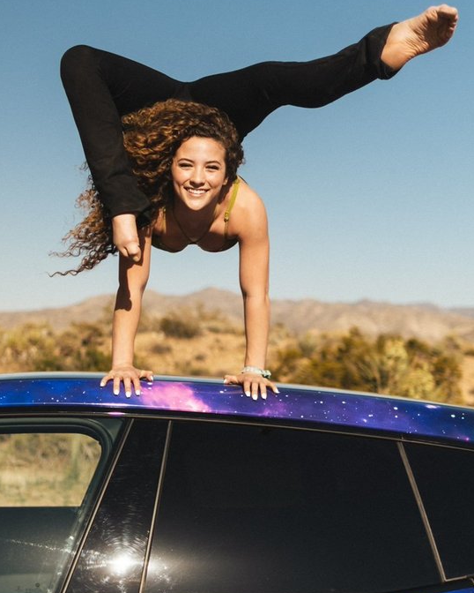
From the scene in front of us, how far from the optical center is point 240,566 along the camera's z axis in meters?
2.35

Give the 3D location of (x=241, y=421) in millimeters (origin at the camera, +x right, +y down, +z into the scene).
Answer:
(12, 343, 2526)

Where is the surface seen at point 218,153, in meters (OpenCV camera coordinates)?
(-0.08, -0.60, 3.69)

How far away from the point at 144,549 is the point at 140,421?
0.34 metres

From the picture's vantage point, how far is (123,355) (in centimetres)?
321

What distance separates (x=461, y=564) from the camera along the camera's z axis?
2.38 meters

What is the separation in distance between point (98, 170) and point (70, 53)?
23.3 inches

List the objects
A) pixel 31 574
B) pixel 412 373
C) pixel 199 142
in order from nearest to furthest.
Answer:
1. pixel 31 574
2. pixel 199 142
3. pixel 412 373

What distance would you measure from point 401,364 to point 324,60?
13.9m

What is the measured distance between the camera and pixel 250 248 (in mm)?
3910

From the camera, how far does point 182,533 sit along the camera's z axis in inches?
93.1

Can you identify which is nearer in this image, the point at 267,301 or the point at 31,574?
the point at 31,574

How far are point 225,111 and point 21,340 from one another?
18634 mm

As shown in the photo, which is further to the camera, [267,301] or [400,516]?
[267,301]

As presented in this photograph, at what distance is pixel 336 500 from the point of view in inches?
96.0

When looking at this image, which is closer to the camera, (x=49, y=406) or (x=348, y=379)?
(x=49, y=406)

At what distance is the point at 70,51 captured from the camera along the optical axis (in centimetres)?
374

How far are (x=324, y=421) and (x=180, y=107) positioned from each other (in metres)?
1.78

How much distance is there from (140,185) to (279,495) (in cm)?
184

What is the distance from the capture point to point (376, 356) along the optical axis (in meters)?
17.6

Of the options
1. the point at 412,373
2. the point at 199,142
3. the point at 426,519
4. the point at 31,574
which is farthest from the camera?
the point at 412,373

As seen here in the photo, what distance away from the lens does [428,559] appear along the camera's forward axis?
7.79ft

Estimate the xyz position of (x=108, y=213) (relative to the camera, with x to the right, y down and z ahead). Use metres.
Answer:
(-0.56, -0.36, 3.90)
